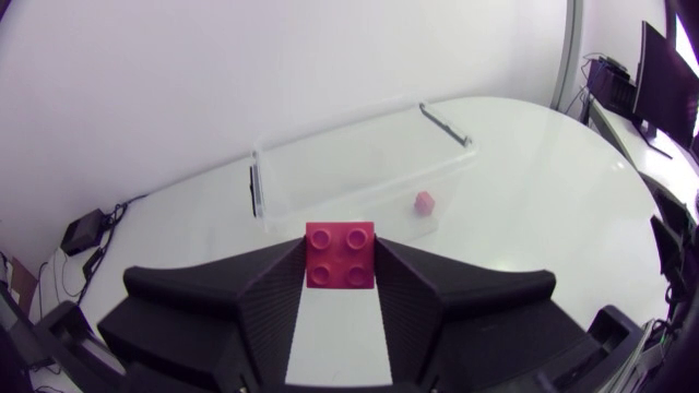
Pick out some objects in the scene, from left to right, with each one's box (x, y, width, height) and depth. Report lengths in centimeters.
clear plastic container: [251, 105, 226, 136]; 31.9 cm
small pink block: [306, 222, 69, 66]; 10.8 cm
small pink block: [414, 191, 22, 25]; 33.1 cm

